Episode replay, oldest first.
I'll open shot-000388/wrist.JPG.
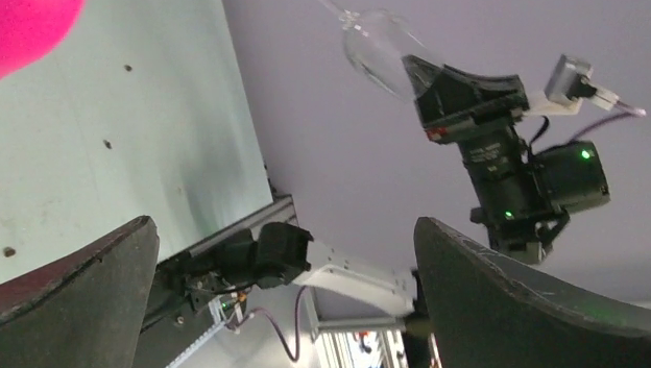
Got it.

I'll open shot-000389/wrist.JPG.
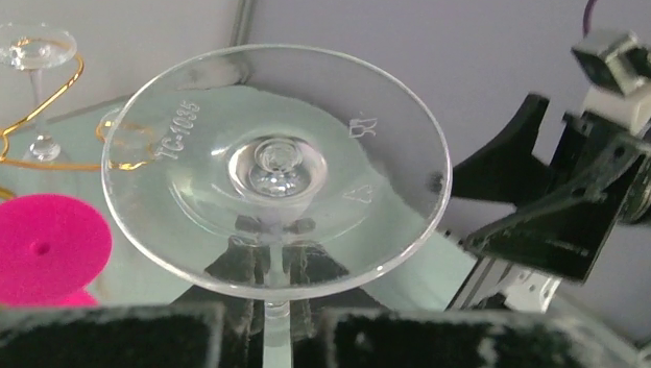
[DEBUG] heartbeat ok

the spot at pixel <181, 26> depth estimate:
91cm
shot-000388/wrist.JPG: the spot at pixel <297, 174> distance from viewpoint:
98cm
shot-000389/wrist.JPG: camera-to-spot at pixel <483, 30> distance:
77cm
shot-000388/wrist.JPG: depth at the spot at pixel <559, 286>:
9cm
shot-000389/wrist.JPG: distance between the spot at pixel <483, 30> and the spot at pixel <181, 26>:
59cm
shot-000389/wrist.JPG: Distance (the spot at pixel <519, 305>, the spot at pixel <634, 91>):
34cm
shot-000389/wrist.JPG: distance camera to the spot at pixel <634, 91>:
32cm
